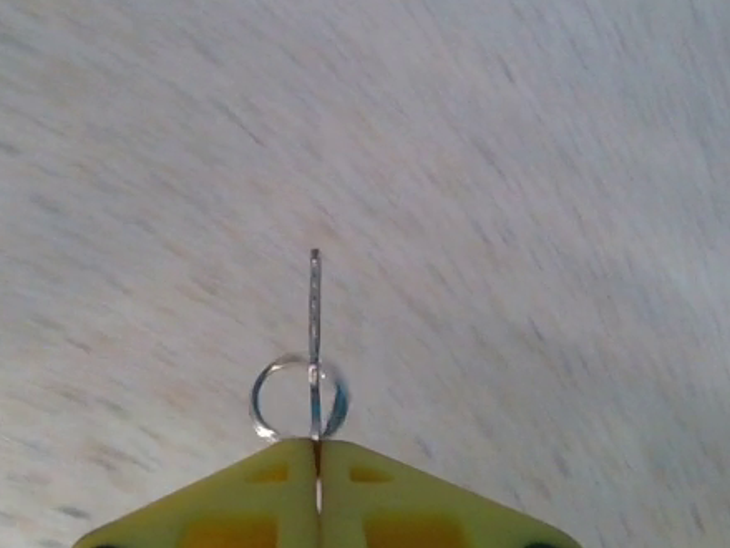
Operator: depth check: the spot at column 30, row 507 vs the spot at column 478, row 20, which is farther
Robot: The spot at column 478, row 20.
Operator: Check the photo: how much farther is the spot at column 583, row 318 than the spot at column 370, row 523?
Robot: 16.1 cm.
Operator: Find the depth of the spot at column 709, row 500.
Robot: 23.0 cm.
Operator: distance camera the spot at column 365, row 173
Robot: 22.4 cm.
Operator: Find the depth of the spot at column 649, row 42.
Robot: 27.6 cm.
